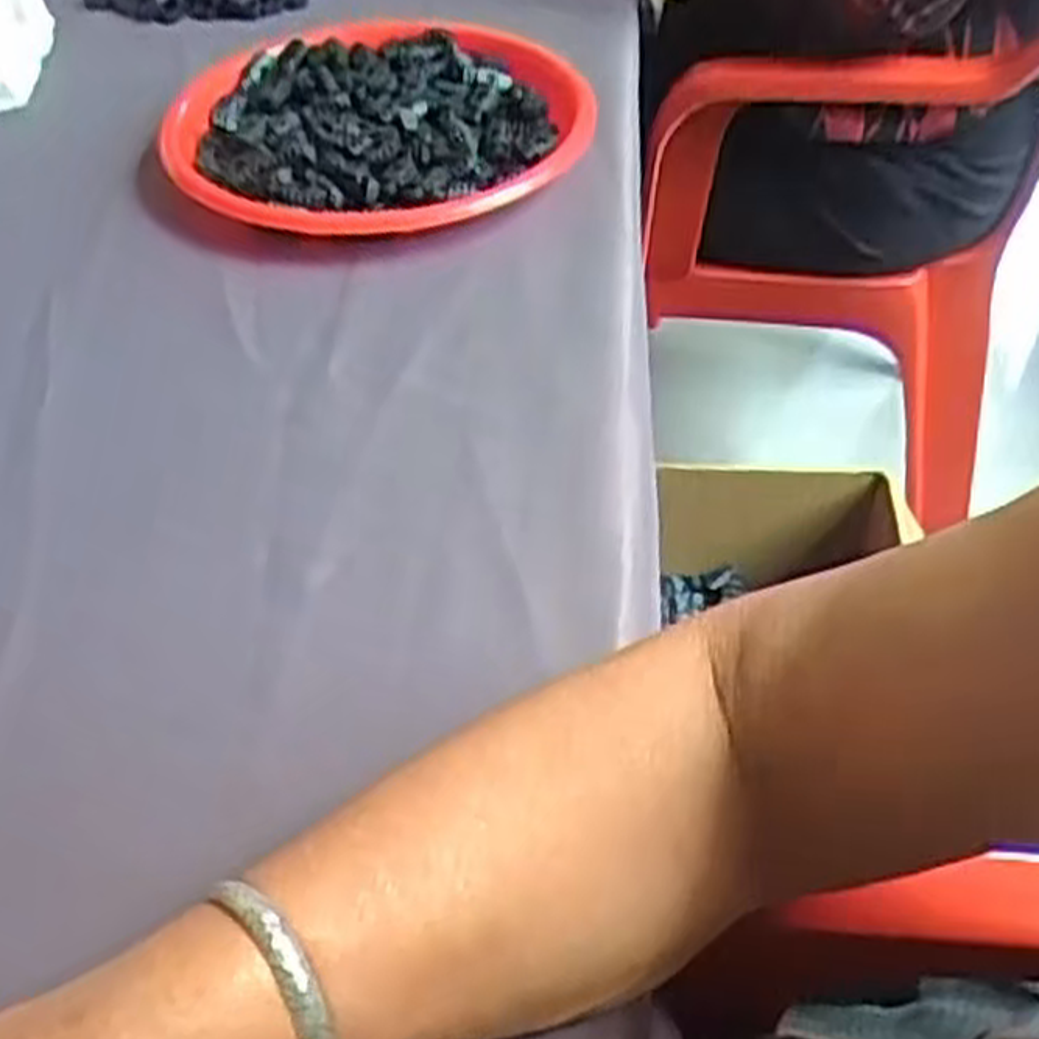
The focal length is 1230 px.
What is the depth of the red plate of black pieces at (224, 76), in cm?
65.0
